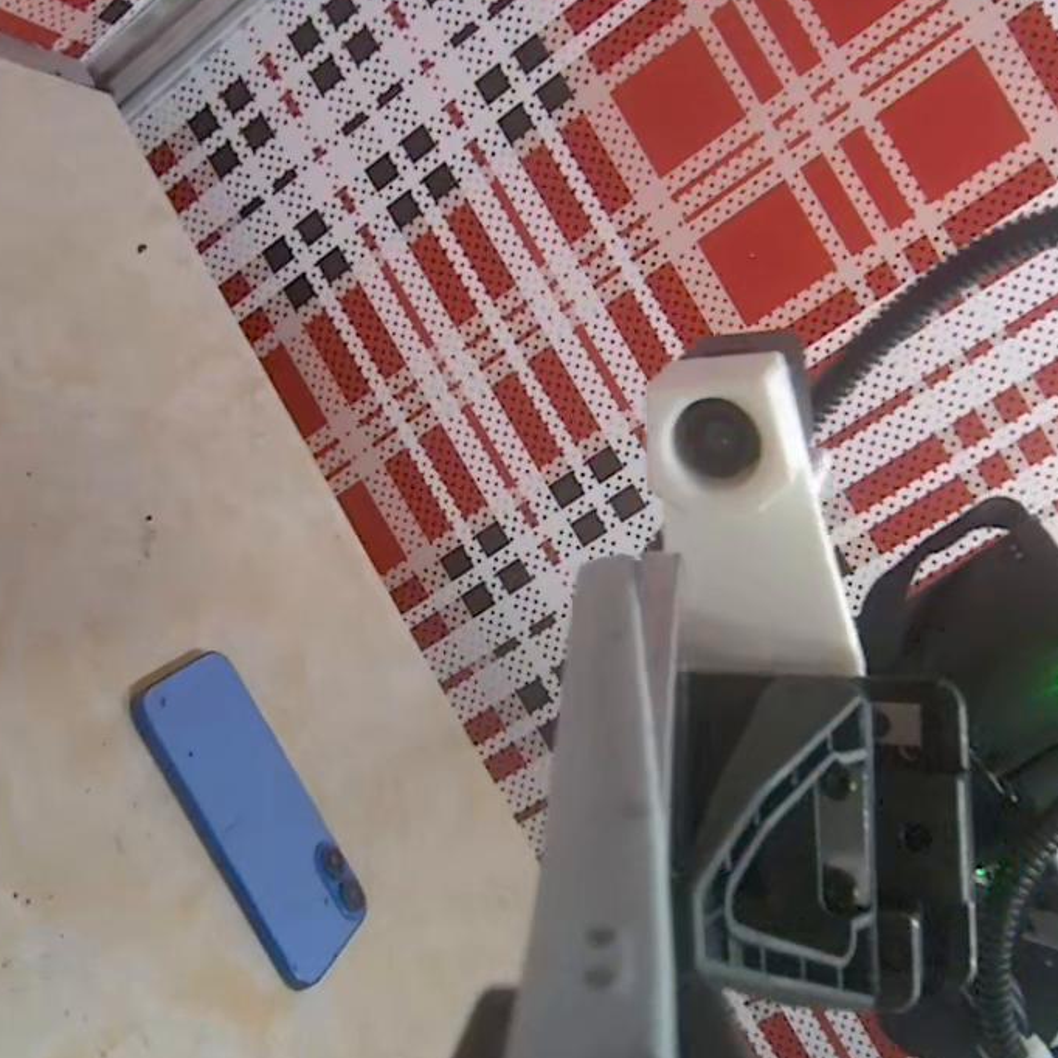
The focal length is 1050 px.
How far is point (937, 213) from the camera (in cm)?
68.6
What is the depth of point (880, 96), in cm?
68.6
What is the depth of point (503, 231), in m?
0.75
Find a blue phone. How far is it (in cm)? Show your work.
Pixel: (256, 819)
Edges: (170, 672), (337, 956)
Apparent size = √((337 − 170)² + (956 − 672)²) = 329 px
Physical size ≈ 14.6 cm
Distance = focal length × physical size ÷ apparent size = 1050 × 14.6 ÷ 329 = 46.6 cm
